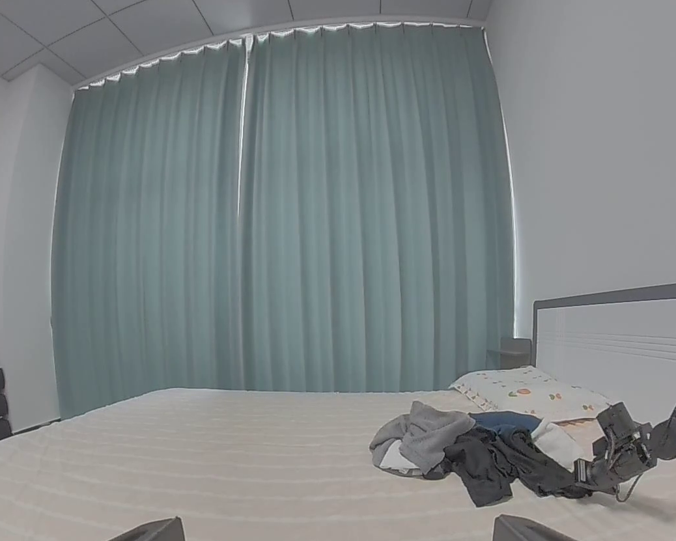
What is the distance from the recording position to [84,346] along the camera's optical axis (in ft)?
6.95

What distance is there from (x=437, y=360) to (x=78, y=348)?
2581mm

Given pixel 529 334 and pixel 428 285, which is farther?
pixel 428 285

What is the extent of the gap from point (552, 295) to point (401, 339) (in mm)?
864

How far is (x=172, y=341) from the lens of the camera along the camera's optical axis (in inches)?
80.89

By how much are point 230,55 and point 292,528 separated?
290.1cm

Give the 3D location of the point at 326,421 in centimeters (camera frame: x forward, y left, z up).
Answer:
(108.1, 4.0, -51.5)

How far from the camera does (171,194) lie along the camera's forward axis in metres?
2.22

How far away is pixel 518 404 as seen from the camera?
3.191ft

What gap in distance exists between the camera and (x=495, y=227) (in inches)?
79.22

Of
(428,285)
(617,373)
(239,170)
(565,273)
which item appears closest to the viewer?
(617,373)

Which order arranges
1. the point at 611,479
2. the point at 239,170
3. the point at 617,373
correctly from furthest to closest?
the point at 239,170 > the point at 617,373 > the point at 611,479

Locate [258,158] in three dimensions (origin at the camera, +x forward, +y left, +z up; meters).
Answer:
(2.190, 0.507, 0.738)

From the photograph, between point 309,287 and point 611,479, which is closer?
point 611,479

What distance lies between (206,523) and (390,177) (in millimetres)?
2004

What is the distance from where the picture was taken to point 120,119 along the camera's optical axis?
238.5 cm

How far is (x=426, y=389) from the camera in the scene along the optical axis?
74.29 inches

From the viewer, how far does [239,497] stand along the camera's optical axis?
1.749ft

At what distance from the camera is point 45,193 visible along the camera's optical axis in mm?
2230

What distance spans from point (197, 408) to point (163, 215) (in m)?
1.48

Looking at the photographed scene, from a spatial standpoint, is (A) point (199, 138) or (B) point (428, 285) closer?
(B) point (428, 285)

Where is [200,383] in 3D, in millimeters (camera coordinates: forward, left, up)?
(1990, 896, -697)

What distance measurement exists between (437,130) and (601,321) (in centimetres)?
154.6
